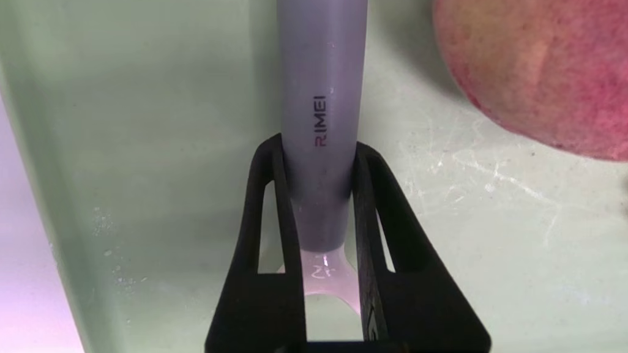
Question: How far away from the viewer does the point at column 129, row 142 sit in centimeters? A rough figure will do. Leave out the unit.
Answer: 12

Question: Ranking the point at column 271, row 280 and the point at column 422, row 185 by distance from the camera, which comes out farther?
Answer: point at column 422, row 185

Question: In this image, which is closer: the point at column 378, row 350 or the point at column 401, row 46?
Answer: point at column 378, row 350

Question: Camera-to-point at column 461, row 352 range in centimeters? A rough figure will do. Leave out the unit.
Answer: 8

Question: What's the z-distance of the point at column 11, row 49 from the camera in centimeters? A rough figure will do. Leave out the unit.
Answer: 11

